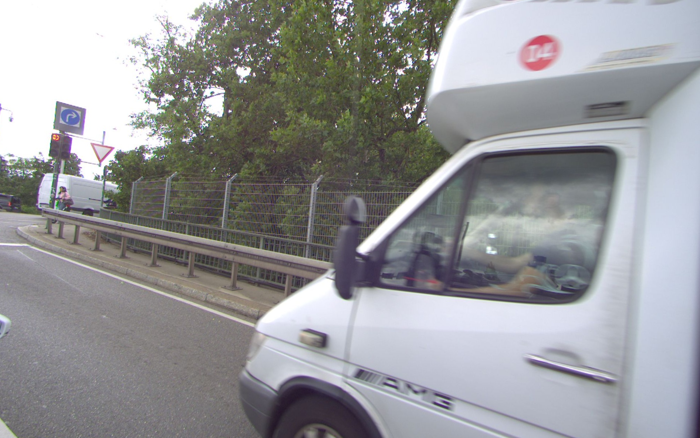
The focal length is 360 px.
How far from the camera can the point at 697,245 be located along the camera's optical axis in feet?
3.56

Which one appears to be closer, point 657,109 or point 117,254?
point 657,109

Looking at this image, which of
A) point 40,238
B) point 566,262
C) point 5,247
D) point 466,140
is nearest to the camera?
point 566,262

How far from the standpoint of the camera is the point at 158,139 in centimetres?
1852

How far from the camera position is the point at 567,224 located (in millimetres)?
1651

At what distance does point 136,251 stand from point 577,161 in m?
10.9

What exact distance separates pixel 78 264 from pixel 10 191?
44.3 meters

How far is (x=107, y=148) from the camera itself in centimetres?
1490

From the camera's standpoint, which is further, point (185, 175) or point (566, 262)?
point (185, 175)

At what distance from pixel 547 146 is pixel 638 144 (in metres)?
0.33

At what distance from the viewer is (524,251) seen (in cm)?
155

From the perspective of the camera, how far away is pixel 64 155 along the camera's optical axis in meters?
41.1

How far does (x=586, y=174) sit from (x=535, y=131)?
0.30m

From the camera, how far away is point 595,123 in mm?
1296

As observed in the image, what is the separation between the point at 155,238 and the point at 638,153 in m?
8.70

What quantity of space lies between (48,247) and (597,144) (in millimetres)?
12205

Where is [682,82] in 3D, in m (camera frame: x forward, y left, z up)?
(1.08, -0.98, 0.39)

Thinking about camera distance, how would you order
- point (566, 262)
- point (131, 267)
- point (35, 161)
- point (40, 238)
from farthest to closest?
1. point (35, 161)
2. point (40, 238)
3. point (131, 267)
4. point (566, 262)

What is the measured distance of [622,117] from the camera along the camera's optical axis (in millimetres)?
1247

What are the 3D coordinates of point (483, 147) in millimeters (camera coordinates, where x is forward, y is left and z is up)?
(1942, -708, 365)

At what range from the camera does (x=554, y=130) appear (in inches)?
53.9

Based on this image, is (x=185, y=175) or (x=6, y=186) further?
(x=6, y=186)

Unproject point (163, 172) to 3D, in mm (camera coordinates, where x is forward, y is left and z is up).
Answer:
(17583, 8918, 2107)
